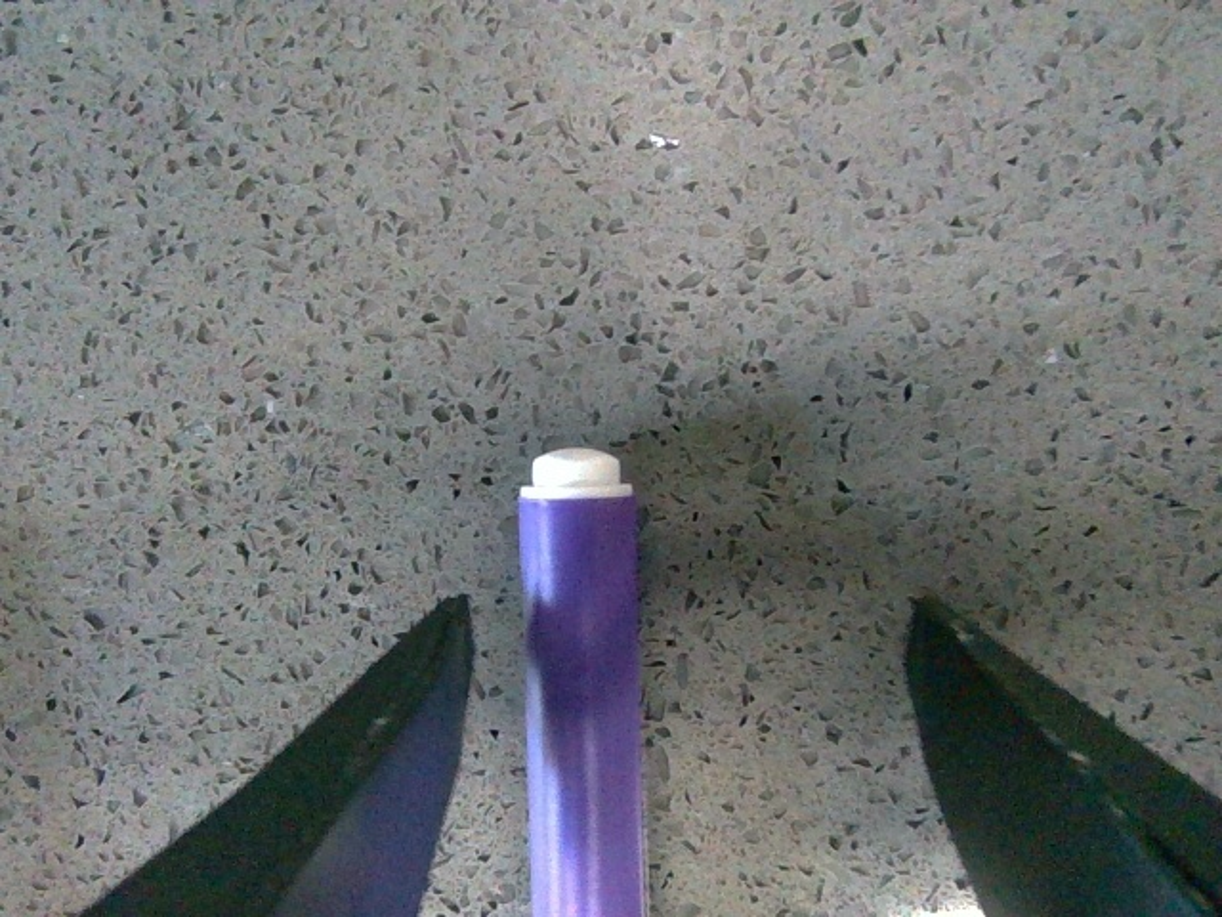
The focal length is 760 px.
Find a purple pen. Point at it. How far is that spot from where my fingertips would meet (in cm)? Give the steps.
Where the fingertips would meet: pixel (677, 629), depth ≈ 10.2 cm
Purple pen: pixel (575, 507), depth ≈ 9.5 cm
Forward = object depth - fingertip depth = 9.5 - 10.2 = -0.7 cm
Right of the fingertips ≈ -1.3 cm
Down from the fingertips ≈ -1.7 cm
Distance = sqrt(forward^2 + right^2 + down^2) = sqrt((-0.7)^2 + (-1.3)^2 + (-1.7)^2) = 2.3 cm
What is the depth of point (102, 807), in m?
0.12
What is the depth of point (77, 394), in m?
0.11
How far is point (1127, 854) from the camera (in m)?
0.06
